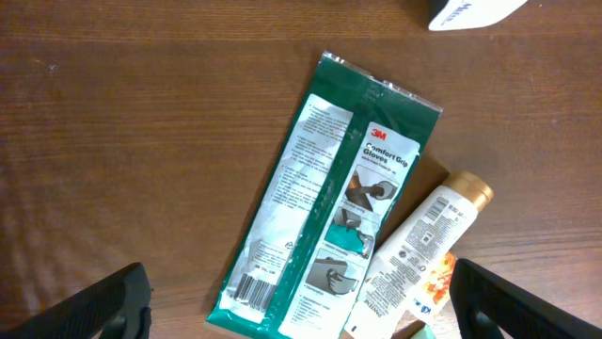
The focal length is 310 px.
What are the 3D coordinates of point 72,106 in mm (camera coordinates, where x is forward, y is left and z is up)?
(291, 221, 61)

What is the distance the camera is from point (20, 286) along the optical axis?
0.29 metres

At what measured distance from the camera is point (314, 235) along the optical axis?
0.32m

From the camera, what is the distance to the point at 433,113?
0.33 meters

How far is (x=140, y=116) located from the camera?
30.1 cm

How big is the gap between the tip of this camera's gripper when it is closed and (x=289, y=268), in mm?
230

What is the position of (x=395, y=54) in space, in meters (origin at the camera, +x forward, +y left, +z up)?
(0.340, -0.105, 0.129)

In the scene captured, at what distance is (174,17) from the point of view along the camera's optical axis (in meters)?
0.30

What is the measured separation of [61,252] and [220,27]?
274 millimetres

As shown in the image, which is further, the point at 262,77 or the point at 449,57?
the point at 449,57

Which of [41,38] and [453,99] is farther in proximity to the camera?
[453,99]

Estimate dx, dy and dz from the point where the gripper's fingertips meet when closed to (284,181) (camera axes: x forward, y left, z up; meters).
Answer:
(0.219, 0.017, 0.022)

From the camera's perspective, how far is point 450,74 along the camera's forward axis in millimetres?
353

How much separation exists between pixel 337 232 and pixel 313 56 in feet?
0.61

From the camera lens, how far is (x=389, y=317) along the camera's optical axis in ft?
1.01

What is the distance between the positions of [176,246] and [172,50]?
198 millimetres

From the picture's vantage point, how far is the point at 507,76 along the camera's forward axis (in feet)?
1.20

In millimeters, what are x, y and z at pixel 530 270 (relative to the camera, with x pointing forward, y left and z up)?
(384, -291, -128)

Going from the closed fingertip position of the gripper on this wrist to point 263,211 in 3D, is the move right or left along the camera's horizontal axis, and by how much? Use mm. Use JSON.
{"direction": "left", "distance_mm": 38}

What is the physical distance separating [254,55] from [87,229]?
0.24m

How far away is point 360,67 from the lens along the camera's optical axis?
335mm

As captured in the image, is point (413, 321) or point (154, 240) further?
point (413, 321)

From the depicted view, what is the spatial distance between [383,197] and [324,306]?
0.424ft

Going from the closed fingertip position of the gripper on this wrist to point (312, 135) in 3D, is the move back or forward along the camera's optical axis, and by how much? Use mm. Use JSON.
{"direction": "forward", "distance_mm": 221}

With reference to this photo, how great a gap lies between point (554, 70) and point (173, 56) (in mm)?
448
